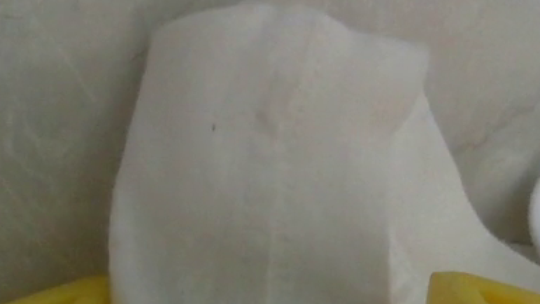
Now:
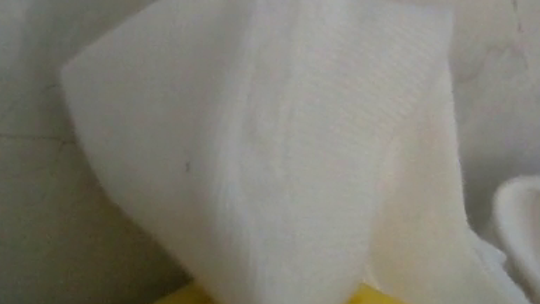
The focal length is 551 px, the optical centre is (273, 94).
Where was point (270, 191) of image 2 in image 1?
[375, 179]
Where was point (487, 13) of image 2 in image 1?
out of view
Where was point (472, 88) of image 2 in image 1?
[528, 119]
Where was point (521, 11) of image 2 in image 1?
out of view
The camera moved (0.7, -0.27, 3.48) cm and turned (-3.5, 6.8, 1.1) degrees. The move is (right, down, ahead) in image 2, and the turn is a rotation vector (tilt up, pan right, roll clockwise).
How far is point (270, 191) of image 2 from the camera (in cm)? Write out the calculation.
Match in image 1: (375, 179)
Lens distortion: small
With the camera's turn undone = (375, 179) rotated by (3.5, -6.8, -1.1) degrees = (309, 142)
Parallax in y = 142 - 191 = -49 px
Pixels from centre = 142 - 94 = 48 px
Depth = (focal length * move down - pixels from centre * move ahead) / parallax = (551 * (-0.27) - 48 * 3.48) / (-49) = (-148.77 - 167.04) / (-49) = -315.81 / (-49) = 6.4 cm
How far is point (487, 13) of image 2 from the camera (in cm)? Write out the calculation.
Match in image 1: out of view, so can't triangulate
Depth ~ 12.8 cm
